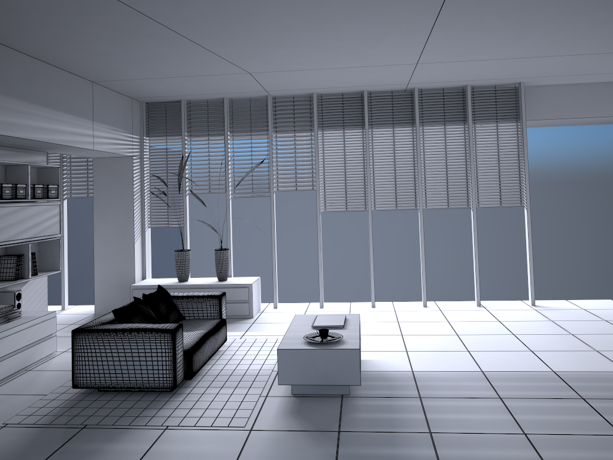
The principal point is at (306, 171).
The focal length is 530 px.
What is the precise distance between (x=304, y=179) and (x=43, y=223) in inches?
135

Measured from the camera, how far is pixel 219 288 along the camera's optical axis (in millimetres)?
6974

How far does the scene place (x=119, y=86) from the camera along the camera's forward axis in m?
6.76

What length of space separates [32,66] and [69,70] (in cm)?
62

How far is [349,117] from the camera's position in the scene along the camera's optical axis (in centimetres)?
763

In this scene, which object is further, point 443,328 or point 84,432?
point 443,328

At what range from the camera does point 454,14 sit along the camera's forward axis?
173 inches

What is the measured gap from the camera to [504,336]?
5.69 meters

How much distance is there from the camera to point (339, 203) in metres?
7.59

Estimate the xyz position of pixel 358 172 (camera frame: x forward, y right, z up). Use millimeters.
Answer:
(7593, 745, -13)

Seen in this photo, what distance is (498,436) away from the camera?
11.2 ft

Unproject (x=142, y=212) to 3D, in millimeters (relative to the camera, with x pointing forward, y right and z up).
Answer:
(7743, -2412, -611)

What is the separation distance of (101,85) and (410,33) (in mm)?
3976

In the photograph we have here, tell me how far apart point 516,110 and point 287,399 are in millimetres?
5381

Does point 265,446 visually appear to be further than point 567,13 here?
No

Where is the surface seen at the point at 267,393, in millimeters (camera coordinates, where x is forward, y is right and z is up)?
(4273, -313, -1801)

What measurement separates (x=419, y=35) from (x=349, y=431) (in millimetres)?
3415

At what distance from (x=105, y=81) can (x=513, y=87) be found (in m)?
5.45

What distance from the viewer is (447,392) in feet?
13.7

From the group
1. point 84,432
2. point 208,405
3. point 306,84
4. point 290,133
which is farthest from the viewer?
point 290,133

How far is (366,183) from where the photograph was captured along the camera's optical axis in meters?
7.56

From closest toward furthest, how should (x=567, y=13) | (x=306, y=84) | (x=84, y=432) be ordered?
(x=84, y=432)
(x=567, y=13)
(x=306, y=84)

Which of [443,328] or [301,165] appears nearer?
[443,328]
